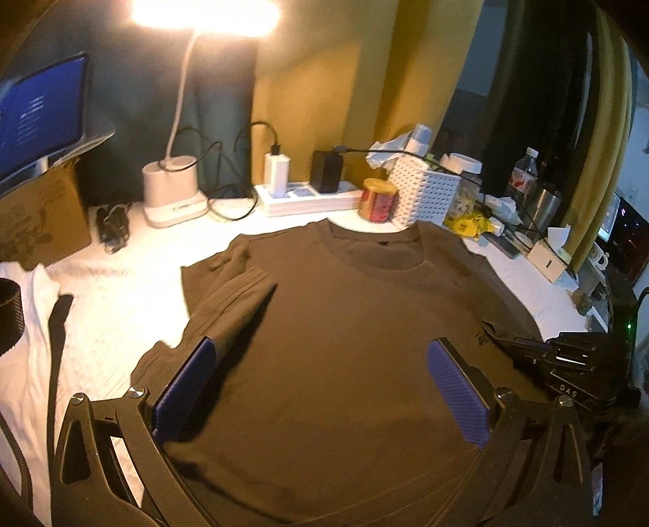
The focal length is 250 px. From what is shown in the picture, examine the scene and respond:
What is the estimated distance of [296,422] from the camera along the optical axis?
5.97 inches

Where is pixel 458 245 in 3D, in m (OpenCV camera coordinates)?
(0.205, -0.028, 0.331)

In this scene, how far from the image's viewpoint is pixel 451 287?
29.6cm

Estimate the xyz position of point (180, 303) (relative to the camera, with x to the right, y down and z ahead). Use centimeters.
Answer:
(-13.9, 3.9, 21.0)

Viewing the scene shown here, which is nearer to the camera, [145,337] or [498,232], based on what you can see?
[145,337]

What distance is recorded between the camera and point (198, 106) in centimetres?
26.3

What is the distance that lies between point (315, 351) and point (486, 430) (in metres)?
0.17

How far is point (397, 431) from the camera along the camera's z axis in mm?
155

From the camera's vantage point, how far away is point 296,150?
0.37 m

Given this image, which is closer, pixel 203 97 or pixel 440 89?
pixel 203 97

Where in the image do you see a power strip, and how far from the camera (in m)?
(308, 198), 0.376 m

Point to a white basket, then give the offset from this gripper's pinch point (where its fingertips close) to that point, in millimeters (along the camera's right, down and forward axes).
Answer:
[426, 194], offset (166, -146, 229)

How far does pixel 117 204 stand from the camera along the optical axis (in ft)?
0.93

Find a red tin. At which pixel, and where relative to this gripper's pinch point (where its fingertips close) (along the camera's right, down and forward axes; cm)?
(379,198), offset (9.2, -14.0, 25.1)

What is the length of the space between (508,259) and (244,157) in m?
0.53

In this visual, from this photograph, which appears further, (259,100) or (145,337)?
(259,100)

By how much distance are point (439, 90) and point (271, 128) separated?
0.930 feet

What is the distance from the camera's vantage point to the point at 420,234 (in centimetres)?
36.7

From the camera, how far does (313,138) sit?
36.0 centimetres

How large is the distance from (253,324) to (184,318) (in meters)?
0.07

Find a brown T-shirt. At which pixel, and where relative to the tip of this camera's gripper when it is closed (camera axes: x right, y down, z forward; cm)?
(344, 324), offset (2.2, 2.3, 10.2)

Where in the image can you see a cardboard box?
(40, 219)
